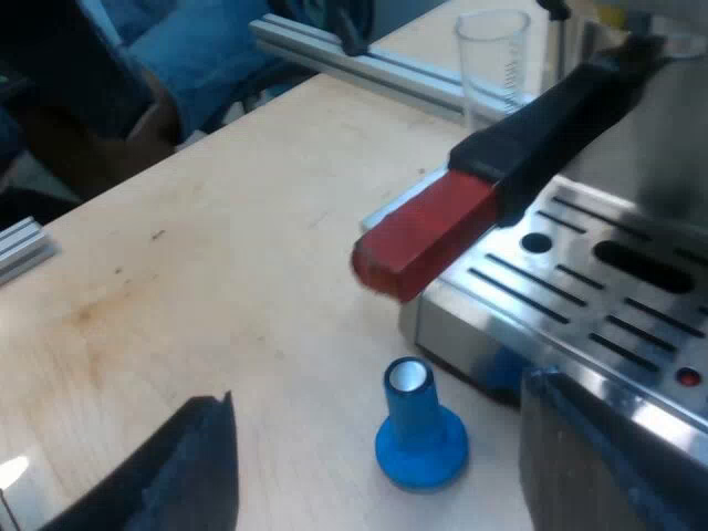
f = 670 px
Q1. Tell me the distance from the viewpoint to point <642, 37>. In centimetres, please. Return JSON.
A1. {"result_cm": 25.3}

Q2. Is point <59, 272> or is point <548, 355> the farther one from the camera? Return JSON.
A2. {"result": "point <59, 272>"}

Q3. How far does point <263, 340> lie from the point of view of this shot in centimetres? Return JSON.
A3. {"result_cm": 45.0}

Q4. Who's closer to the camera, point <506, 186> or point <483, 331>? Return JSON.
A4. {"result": "point <506, 186>"}

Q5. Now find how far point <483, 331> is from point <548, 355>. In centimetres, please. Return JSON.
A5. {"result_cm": 3.7}

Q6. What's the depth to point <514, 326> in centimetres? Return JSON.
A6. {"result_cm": 35.1}

